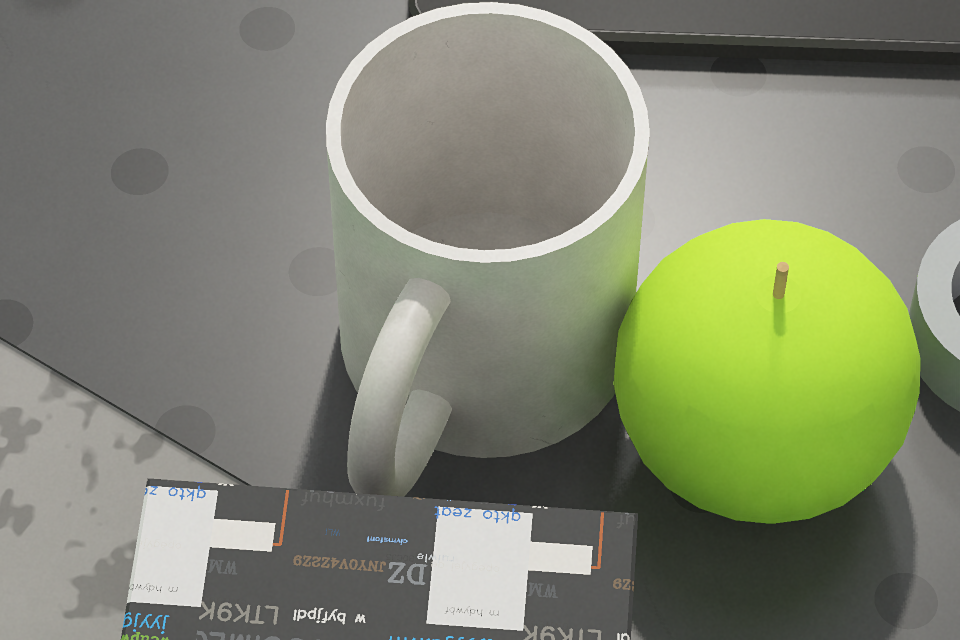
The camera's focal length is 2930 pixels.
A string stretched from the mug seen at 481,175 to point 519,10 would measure six centimetres.
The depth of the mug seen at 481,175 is sixty-seven centimetres.
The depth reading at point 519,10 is sixty-two centimetres.
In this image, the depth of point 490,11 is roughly sixty-two centimetres.
